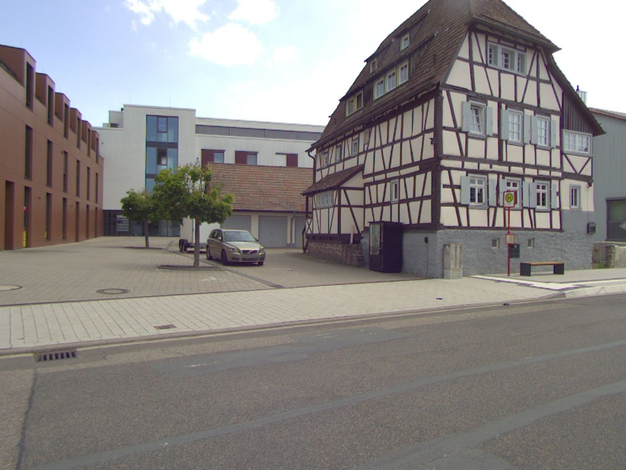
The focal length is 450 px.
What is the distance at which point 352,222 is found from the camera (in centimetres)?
2122

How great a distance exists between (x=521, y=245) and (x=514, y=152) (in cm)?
359

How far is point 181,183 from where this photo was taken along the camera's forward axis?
15.2m

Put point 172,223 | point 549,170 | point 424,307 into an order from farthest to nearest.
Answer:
point 172,223 > point 549,170 > point 424,307

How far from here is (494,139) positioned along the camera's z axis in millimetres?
17660

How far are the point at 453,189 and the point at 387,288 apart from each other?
19.7 feet

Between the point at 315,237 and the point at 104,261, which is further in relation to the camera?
the point at 315,237

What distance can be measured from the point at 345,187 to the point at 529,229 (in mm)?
7846

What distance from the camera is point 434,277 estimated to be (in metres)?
15.1

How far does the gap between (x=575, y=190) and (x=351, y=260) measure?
34.0 ft

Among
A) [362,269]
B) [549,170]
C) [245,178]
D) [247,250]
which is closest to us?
[362,269]

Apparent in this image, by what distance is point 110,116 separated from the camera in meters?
41.9

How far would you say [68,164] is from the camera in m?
29.4

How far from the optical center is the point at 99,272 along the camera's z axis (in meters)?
12.2

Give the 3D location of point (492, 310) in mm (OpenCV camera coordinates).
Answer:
(3629, 1479, 9419)

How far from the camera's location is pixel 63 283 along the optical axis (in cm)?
1031

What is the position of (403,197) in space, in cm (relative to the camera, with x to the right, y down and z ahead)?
(357, -146, 1806)

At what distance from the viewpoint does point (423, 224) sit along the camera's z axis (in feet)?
54.9

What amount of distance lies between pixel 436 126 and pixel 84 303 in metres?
12.5

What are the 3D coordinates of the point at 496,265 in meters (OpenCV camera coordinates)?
(7.11, 1.15, 18.01)

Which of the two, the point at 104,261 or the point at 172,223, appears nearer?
the point at 104,261

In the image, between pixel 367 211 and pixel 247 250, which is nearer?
pixel 247 250

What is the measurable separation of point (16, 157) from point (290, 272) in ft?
49.3
